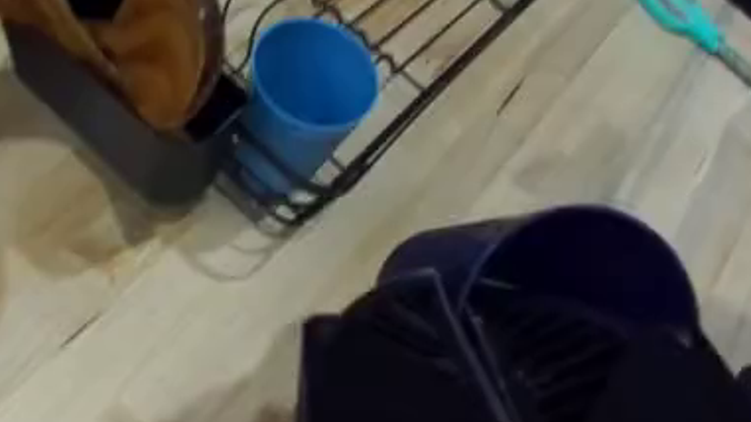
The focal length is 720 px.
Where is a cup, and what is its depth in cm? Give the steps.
Pixel: (316, 75)
Edges: (297, 186), (323, 22)
Span in the image = √((323 - 297)² + (186 - 22)²) = 166 px
Physical span ≈ 9.7 cm
Distance from the camera = focal length · physical span / span in the image = 720 · 9.7 / 166 = 42.1 cm
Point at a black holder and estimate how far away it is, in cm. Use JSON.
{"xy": [170, 164], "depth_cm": 38.4}
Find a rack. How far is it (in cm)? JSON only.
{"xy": [430, 4], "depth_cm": 63.3}
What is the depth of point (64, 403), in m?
0.410
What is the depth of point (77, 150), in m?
0.480
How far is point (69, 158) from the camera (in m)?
0.475
